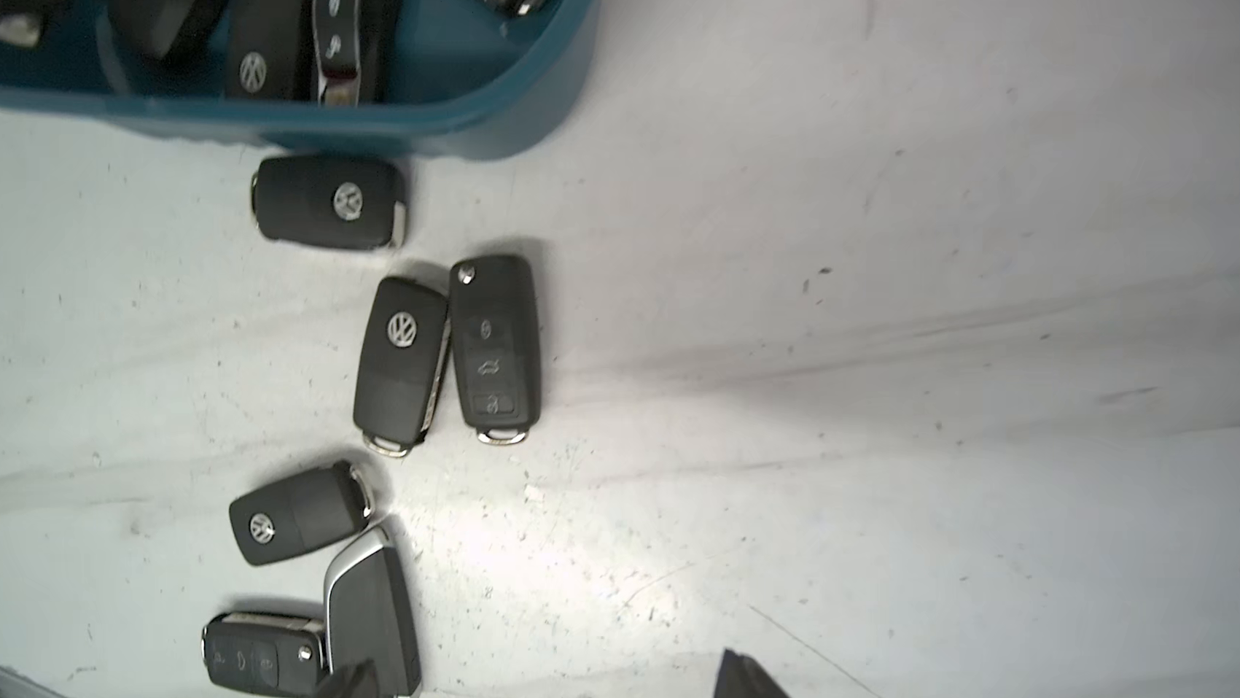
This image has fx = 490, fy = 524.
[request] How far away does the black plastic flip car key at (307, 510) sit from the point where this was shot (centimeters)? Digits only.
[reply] 21
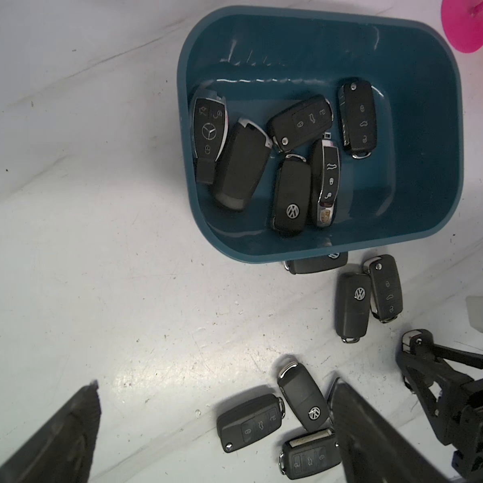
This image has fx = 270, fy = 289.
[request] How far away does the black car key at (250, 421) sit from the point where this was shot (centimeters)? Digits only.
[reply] 25
